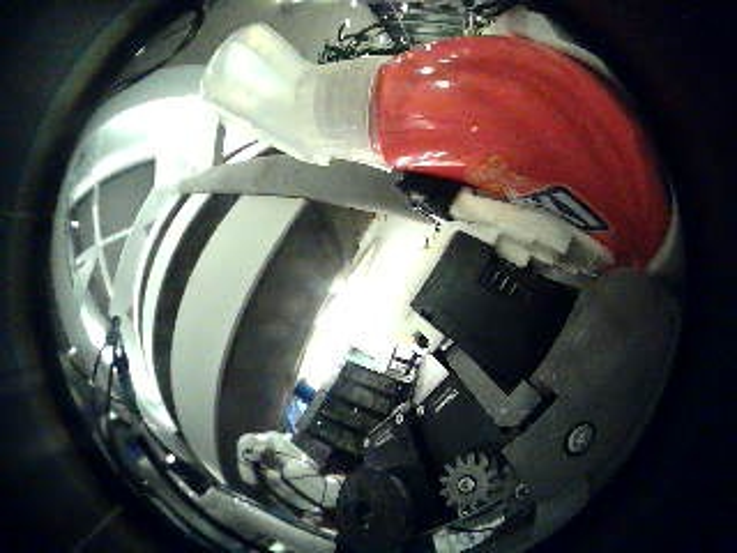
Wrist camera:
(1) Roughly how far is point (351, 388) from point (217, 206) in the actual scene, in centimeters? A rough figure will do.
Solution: 491 centimeters.
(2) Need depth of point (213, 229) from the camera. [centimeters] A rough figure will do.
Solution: 287 centimeters.
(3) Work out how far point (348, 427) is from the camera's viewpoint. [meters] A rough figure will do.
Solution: 2.84 meters.
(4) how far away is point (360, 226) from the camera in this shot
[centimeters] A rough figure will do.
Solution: 327 centimeters.
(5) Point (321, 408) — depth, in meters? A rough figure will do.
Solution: 3.07 meters.
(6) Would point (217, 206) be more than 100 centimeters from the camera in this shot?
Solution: Yes.
